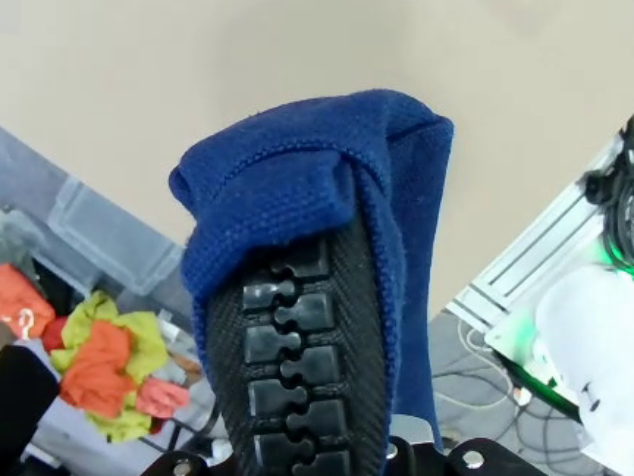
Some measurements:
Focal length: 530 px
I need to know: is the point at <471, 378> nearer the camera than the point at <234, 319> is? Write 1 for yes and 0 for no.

0

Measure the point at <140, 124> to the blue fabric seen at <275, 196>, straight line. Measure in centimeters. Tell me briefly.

Looks like 37.8 cm.

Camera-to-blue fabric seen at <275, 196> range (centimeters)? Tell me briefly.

Roughly 7.6 cm.

